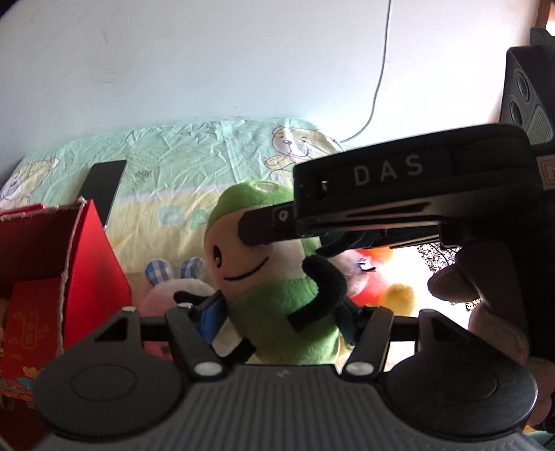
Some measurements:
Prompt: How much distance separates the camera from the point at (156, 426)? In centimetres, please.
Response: 3.7cm.

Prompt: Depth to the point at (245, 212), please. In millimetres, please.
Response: 119mm.

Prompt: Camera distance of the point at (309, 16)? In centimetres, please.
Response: 39.6cm.

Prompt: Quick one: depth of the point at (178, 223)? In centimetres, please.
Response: 31.0cm.

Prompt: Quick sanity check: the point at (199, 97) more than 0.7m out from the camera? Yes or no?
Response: No.

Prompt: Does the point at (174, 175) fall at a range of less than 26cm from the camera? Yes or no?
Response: No.

